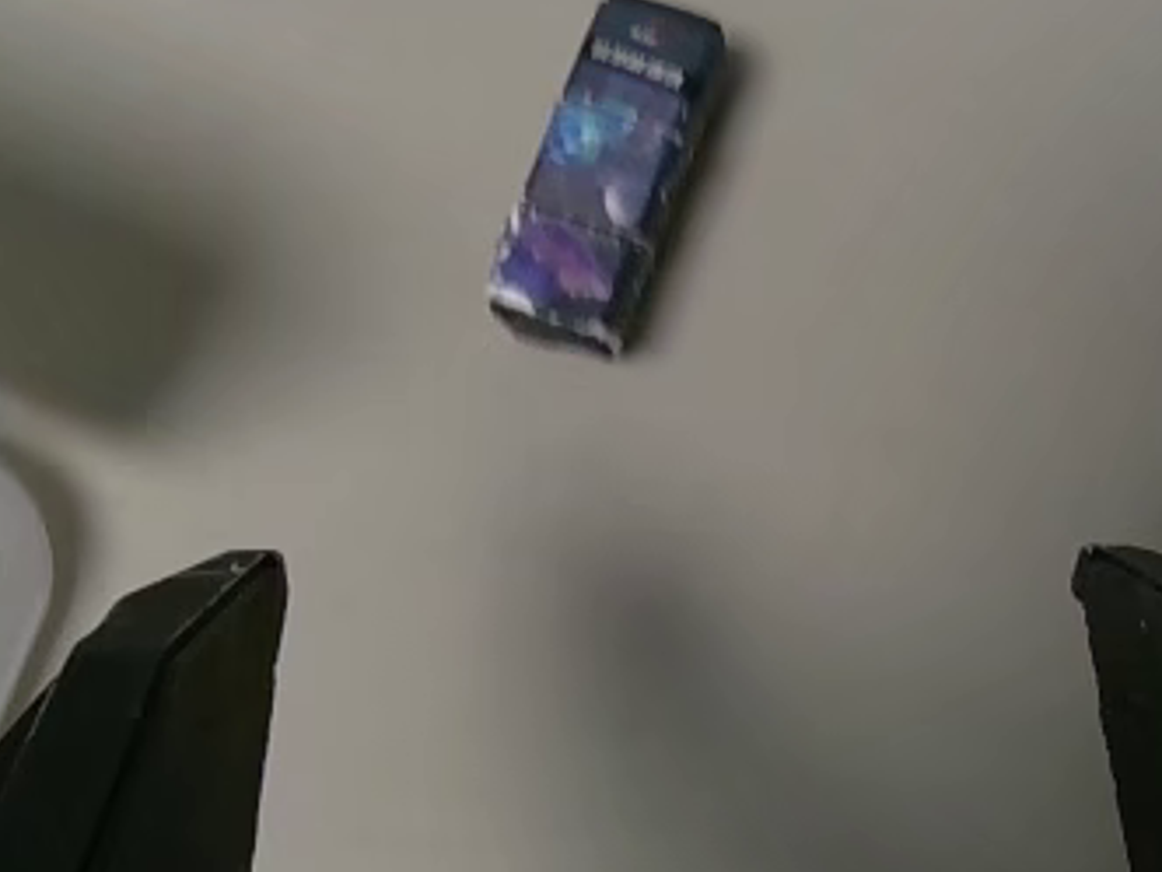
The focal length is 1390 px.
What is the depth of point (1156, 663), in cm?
10.7
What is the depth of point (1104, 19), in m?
0.17
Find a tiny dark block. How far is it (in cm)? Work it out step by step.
Position in the image: (614, 166)
Edge pixels: (548, 338), (668, 5)
Apparent size = sqrt((668 - 548)**2 + (338 - 5)**2) = 354 px
Physical size ~ 4.2 cm
Depth = focal length * physical size / apparent size = 1390 * 4.2 / 354 = 16.5 cm
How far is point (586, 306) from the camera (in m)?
0.16
